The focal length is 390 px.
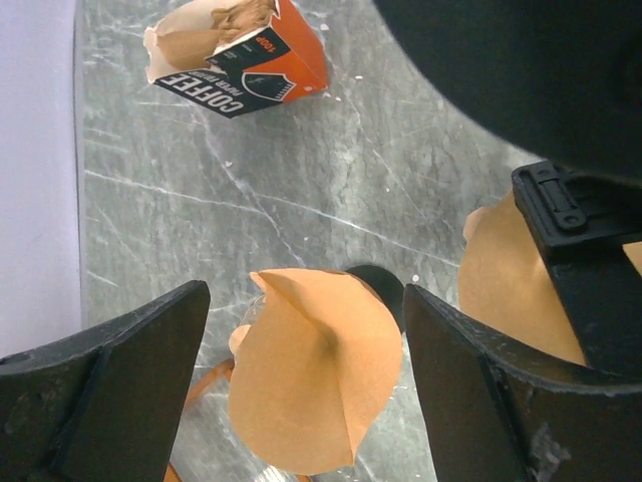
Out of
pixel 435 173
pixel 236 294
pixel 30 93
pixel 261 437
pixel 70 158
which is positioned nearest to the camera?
pixel 261 437

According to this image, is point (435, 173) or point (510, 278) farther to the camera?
point (435, 173)

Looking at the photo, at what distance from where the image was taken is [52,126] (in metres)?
0.577

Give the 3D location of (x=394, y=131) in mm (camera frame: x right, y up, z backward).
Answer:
(79, 120, -418)

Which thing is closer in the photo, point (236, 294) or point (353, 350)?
point (353, 350)

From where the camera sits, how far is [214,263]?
501 mm

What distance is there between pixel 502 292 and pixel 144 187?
49.1cm

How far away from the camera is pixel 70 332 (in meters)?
0.591

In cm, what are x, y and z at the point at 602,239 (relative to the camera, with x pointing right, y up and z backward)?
(8.5, 0.1, -11.7)

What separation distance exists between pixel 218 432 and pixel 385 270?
0.998ft

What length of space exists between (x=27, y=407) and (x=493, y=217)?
18.2cm

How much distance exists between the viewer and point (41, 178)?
56.1 centimetres

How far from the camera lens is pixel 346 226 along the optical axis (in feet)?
1.438

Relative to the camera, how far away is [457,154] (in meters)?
0.395

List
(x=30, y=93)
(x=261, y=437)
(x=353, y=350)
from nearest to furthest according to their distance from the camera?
(x=261, y=437), (x=353, y=350), (x=30, y=93)

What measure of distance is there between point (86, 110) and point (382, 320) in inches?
22.89

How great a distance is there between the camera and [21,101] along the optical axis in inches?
21.15

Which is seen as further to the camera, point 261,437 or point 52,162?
point 52,162

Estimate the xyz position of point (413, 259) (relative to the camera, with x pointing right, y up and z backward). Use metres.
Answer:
(0.098, -0.017, -0.412)

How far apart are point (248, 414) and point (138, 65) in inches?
20.38

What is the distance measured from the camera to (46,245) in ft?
1.851

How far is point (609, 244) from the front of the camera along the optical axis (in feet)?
0.387

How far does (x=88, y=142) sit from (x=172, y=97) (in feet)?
0.531
